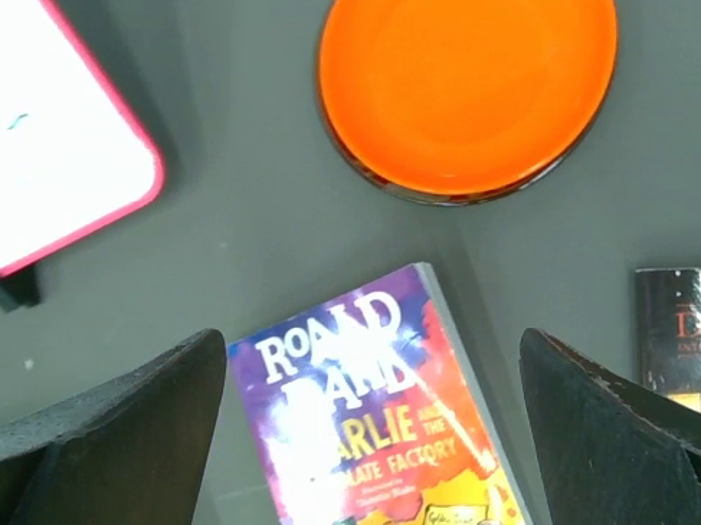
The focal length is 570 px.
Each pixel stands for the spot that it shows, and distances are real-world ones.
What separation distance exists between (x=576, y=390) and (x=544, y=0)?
24.1 cm

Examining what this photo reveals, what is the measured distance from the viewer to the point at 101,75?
307 millimetres

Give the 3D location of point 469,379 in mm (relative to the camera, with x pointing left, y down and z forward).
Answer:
(-59, 57, 274)

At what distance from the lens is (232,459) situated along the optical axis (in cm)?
33.6

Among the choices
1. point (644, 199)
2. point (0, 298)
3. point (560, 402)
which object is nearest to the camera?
point (560, 402)

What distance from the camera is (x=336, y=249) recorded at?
32.5 centimetres

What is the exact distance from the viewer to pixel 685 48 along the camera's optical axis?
27.0cm

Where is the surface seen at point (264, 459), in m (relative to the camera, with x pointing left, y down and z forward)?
(0.047, 0.109, 0.315)

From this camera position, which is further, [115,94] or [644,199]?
[115,94]

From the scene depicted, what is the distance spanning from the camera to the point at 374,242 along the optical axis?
31.7 centimetres

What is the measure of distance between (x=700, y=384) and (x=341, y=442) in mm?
176

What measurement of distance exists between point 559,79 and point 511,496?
0.204 meters

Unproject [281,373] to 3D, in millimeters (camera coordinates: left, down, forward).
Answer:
(38, 61, 314)

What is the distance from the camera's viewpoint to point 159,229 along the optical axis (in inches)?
14.46

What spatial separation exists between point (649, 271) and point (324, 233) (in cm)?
17.3

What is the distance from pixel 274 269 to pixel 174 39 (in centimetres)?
17.1

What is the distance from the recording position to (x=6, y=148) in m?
0.328

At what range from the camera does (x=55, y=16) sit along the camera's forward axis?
29.3cm

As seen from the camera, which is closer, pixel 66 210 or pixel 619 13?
pixel 619 13

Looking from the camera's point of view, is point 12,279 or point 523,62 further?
point 12,279

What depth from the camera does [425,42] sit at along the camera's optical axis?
0.301m

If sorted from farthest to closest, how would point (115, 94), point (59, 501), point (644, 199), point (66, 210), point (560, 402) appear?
point (66, 210), point (115, 94), point (644, 199), point (560, 402), point (59, 501)

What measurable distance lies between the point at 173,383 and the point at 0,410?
0.360 metres
